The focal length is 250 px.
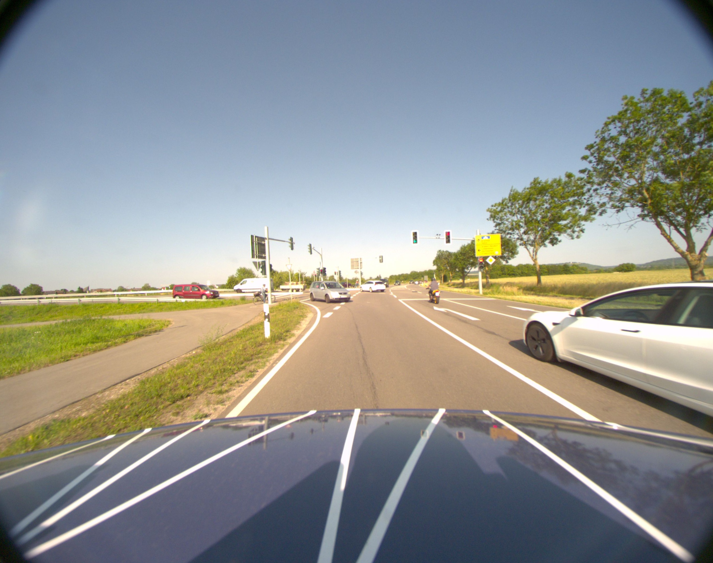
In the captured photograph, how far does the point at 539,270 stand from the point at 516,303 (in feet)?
52.9

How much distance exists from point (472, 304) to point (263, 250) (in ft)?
51.3

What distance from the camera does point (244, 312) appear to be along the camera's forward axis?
16160 mm

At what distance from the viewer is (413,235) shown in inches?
952

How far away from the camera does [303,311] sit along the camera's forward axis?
14028 millimetres

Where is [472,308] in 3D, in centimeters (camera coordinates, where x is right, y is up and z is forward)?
(627, -131, 1373)

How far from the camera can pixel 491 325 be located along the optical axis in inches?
337

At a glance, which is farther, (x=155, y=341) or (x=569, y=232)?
(x=569, y=232)

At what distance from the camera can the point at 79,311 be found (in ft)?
77.0

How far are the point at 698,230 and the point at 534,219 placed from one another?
37.9 ft

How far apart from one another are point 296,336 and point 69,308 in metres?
30.2

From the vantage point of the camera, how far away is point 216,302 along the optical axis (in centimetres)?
2309

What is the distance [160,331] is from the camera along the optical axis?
11.0 meters

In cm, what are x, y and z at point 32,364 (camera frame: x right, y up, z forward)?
(-861, -212, 663)

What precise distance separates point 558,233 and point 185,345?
32.9m

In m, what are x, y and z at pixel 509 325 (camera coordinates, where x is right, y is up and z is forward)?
(5.06, -1.39, 8.40)

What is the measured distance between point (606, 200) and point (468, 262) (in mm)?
35271

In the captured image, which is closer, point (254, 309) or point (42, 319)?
point (254, 309)

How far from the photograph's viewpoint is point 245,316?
14.3 m

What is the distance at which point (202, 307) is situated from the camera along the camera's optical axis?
2155cm

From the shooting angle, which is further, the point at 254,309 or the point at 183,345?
the point at 254,309

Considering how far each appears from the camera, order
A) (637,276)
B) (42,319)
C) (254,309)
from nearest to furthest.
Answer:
(254,309), (42,319), (637,276)

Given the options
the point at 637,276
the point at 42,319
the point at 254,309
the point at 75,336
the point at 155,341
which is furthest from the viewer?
the point at 637,276
